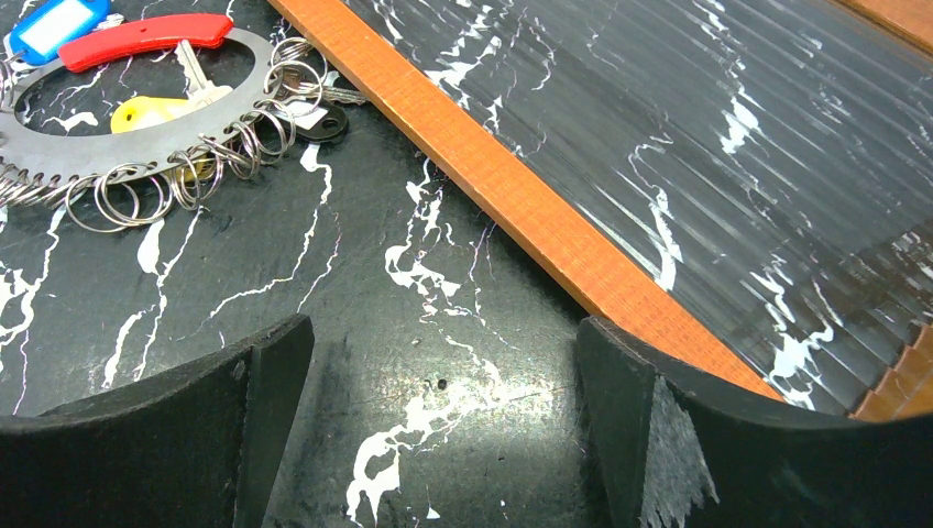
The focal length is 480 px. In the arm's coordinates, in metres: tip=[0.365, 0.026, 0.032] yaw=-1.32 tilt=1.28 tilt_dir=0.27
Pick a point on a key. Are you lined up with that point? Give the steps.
Key: pixel (202, 92)
Where the gripper would land if lowered straight down: (448, 342)
Error right in the image ≈ -0.105 m
Error up in the image ≈ 0.109 m
Image right, in the arm's axes = (cos(yaw), sin(yaw)) = (cos(-1.32), sin(-1.32)) = (0.248, -0.969)
Image up, in the arm's axes = (-sin(yaw), cos(yaw)) = (0.969, 0.248)
Move = error right × image right + error up × image up = -0.105 × (0.248, -0.969) + 0.109 × (0.969, 0.248) = (0.080, 0.129) m
Goal = tip + move = (0.365, 0.026) + (0.080, 0.129) = (0.445, 0.155) m
Distance to move = √(0.080² + 0.129²) = 0.152 m
Lined up (within 0.02 m)? 0.152 ≥ 0.02, so no
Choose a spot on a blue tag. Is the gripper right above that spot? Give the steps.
Blue tag: pixel (43, 37)
Where the gripper would land if lowered straight down: (448, 342)
Error right in the image ≈ -0.190 m
Error up in the image ≈ 0.147 m
Image right, in the arm's axes = (cos(yaw), sin(yaw)) = (cos(-1.32), sin(-1.32)) = (0.248, -0.969)
Image up, in the arm's axes = (-sin(yaw), cos(yaw)) = (0.969, 0.248)
Move = error right × image right + error up × image up = -0.190 × (0.248, -0.969) + 0.147 × (0.969, 0.248) = (0.095, 0.221) m
Goal = tip + move = (0.365, 0.026) + (0.095, 0.221) = (0.460, 0.247) m
Distance to move = √(0.095² + 0.221²) = 0.241 m
Lined up (within 0.02 m)? 0.241 ≥ 0.02, so no
